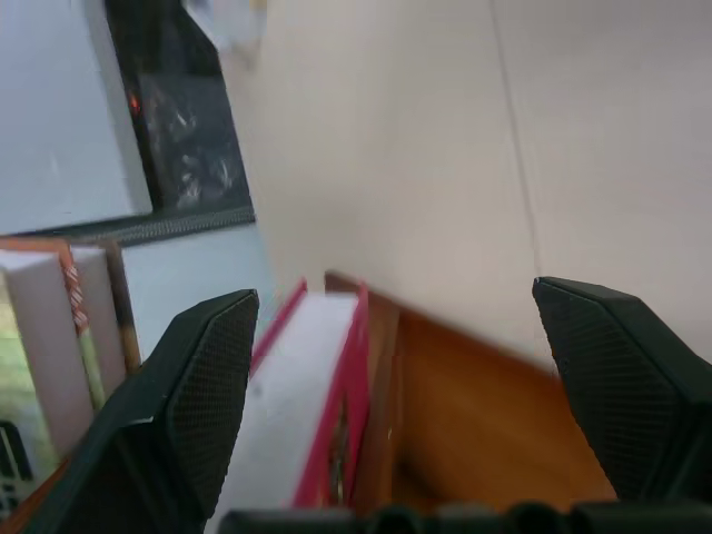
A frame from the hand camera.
(1) I need to know if the surface at 10,476 is closer than 500 millimeters to the camera.
Solution: yes
(2) How far off is the surface at 1,460 from whoever took this picture?
Solution: About 189 millimeters from the camera.
(3) which is nearer, the surface at 591,312 or the surface at 537,128
Solution: The nearer one is the surface at 591,312.
(4) Measure the straight-line distance from the surface at 201,129 to the surface at 1,460.
Solution: My estimate is 752 millimeters.
(5) Tell me which of the surface at 201,129 and the surface at 225,19 is more distant from the lens.
Solution: The surface at 201,129.
(6) 290 millimeters — is the surface at 340,278 closer than that to the camera?
Solution: no
(7) Measure the surface at 591,312 to the surface at 340,278, straight line.
Solution: roughly 315 millimeters
